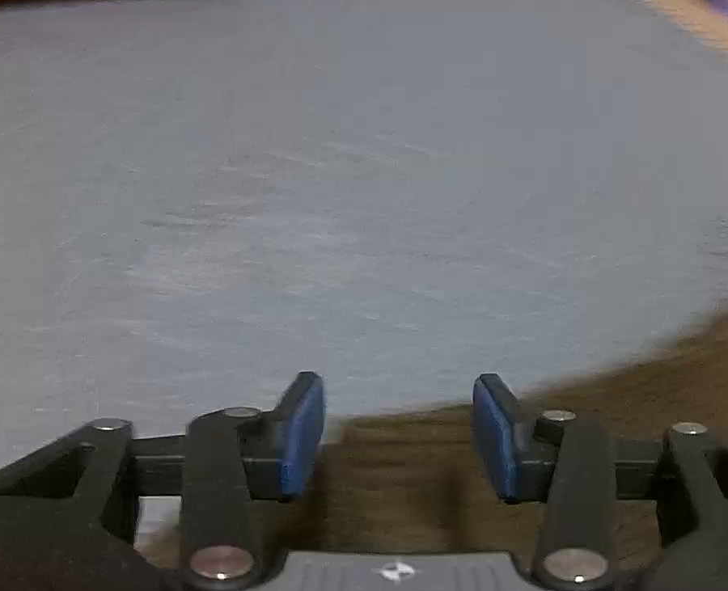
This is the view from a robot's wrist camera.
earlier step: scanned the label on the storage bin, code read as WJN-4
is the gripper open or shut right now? it's open
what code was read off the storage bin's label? the code read off the bin's label was WJN-4.
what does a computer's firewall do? filters network traffic to block unwanted connections
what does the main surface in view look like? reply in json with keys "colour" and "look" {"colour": "grey", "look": "flat with pale scuffs or streaks and a curved edge"}
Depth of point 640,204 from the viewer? 46.6 centimeters
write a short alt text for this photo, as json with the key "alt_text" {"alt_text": "a black robot gripper in front of a blurry grey surface, with a brown area below its edge"}
